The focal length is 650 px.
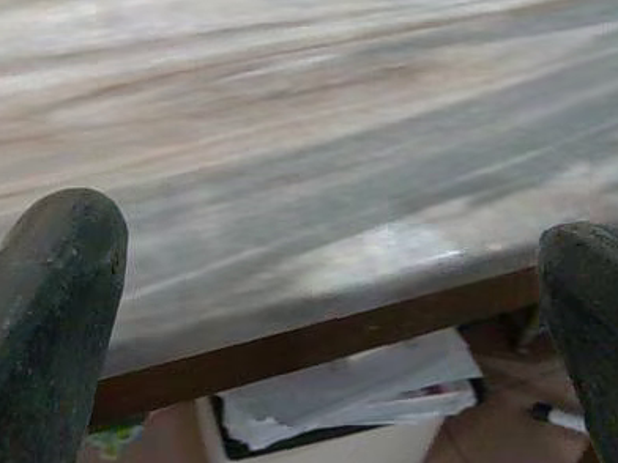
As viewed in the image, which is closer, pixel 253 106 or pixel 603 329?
pixel 603 329

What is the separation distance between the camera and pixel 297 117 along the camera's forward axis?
0.932ft

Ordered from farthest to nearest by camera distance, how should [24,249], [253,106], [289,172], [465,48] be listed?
[465,48] > [253,106] > [289,172] > [24,249]

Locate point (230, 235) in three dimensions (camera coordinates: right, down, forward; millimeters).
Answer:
(-27, 1, 220)

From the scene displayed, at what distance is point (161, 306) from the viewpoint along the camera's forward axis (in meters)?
0.193

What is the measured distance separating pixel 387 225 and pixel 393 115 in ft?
0.263

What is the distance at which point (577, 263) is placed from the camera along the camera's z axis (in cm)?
9.2

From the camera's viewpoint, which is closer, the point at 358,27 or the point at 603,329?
the point at 603,329

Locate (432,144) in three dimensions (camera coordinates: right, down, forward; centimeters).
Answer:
(5.3, -3.7, 27.4)

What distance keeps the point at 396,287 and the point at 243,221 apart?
0.057 m

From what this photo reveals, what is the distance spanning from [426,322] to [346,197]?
5.4cm

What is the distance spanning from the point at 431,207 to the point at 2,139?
17.2 cm

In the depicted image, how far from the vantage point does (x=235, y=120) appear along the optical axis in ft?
0.912

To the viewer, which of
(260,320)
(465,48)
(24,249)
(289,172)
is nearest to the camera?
(24,249)

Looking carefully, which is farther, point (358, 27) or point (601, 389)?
point (358, 27)

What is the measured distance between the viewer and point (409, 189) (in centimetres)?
24.7

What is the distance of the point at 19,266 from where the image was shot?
74mm

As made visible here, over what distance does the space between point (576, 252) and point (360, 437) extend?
0.735m

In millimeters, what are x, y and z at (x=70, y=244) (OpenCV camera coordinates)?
(-30, 2, 81)

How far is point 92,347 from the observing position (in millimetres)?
87

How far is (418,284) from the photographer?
219 millimetres

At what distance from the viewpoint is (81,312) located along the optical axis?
0.263 ft
